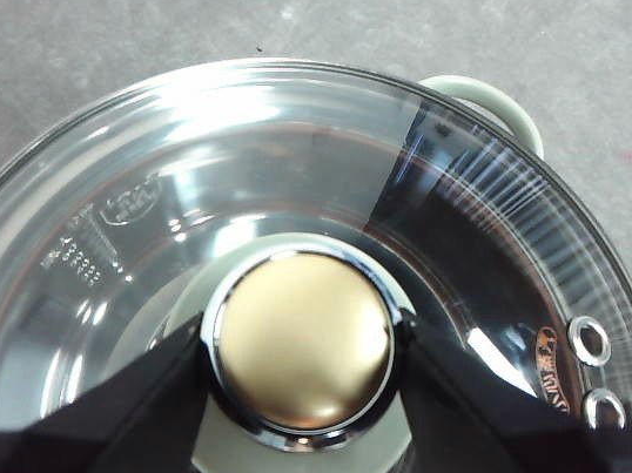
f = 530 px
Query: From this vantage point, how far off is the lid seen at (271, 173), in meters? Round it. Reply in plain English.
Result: 0.23 m.
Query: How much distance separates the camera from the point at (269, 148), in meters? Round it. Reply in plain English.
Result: Roughly 0.22 m from the viewpoint.
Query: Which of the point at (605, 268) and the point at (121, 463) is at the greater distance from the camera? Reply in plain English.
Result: The more distant is the point at (605, 268).
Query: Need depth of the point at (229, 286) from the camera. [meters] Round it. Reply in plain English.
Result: It's 0.11 m away.
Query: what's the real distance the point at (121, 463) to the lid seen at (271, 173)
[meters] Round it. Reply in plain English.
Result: approx 0.16 m
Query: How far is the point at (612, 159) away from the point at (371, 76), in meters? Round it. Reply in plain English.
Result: That's roughly 0.25 m.
